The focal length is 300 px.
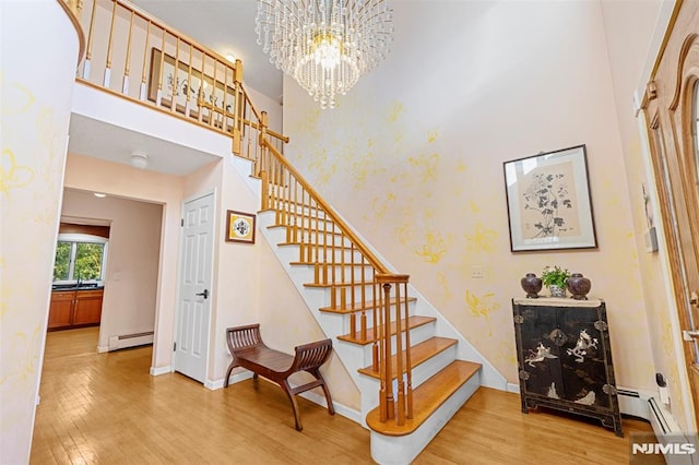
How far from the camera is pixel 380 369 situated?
201cm

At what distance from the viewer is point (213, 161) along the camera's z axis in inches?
134

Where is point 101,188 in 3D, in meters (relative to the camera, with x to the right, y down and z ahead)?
(-2.76, -0.49, 3.30)

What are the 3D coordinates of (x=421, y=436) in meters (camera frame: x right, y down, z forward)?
(0.45, 1.29, 1.88)

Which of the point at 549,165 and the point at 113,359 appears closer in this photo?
the point at 549,165

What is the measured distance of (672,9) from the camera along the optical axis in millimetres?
1188

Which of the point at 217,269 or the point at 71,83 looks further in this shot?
the point at 217,269

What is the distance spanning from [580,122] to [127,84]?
403 centimetres

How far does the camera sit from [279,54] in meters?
2.88

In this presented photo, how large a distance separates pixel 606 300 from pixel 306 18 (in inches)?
139

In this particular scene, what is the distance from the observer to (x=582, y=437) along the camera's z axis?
6.59ft

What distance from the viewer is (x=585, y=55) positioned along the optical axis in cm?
260

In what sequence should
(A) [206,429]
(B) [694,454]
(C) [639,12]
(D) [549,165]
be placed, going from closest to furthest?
1. (B) [694,454]
2. (C) [639,12]
3. (A) [206,429]
4. (D) [549,165]

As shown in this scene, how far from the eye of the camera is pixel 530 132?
2.85 metres

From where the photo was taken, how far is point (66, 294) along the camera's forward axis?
6359 millimetres

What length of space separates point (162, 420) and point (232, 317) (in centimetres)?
105

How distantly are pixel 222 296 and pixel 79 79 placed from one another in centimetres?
219

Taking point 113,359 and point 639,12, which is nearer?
point 639,12

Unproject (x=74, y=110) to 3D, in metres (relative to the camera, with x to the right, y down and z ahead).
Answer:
(-2.15, -0.95, 2.32)

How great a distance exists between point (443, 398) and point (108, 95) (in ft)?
11.9

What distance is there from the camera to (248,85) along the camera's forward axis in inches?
227

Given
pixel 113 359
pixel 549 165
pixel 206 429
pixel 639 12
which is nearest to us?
pixel 639 12

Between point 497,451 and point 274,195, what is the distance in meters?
3.18
